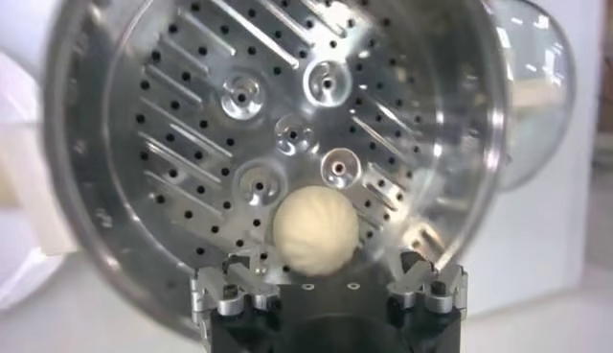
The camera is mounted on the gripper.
Input: Say which is nearer to the lens: the spot at (566, 88) or the spot at (11, 213).
Output: The spot at (11, 213).
Input: Say which is nearer to the lens: the spot at (519, 273) or the spot at (285, 104).
Output: The spot at (285, 104).
Input: Say which is nearer to the lens: the spot at (378, 72) or the spot at (507, 145).
Output: The spot at (507, 145).
Input: For this image, determine the depth of the spot at (397, 91). Use centimeters.
Output: 28.2 centimetres.
Input: How distant is the spot at (519, 273) from the spot at (285, 104)? Use centimeters.
Output: 54.2 centimetres.
